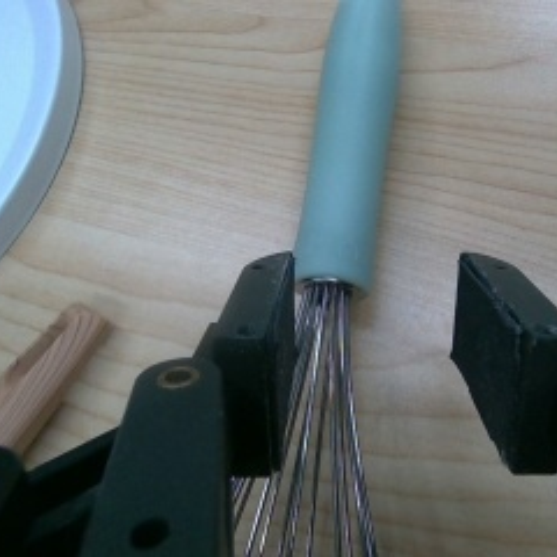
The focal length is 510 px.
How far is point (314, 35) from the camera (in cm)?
18.6
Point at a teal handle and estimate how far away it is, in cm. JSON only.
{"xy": [360, 75], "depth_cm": 15.2}
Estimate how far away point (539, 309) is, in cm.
7.9
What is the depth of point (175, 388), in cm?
6.7
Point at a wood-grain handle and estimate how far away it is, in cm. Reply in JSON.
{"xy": [5, 421], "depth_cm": 14.1}
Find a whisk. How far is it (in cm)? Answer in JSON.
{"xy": [309, 507], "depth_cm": 13.7}
